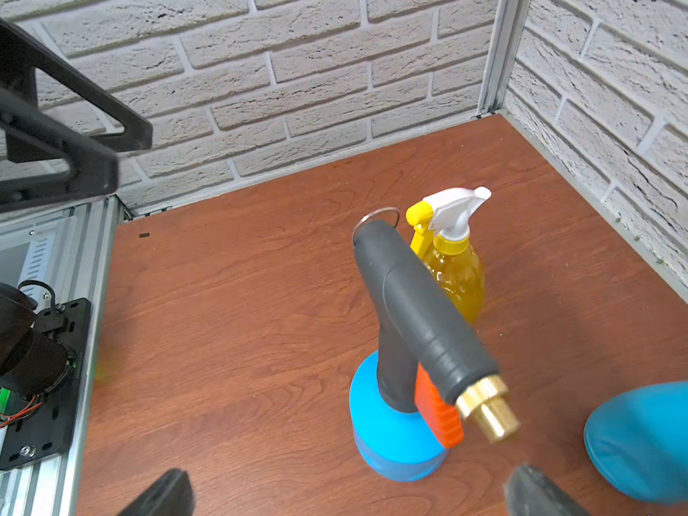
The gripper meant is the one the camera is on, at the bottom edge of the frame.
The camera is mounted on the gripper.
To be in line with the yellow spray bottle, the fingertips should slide six centimetres to the right.
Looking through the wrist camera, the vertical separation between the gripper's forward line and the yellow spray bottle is two centimetres up.
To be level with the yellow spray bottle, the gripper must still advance twenty centimetres.
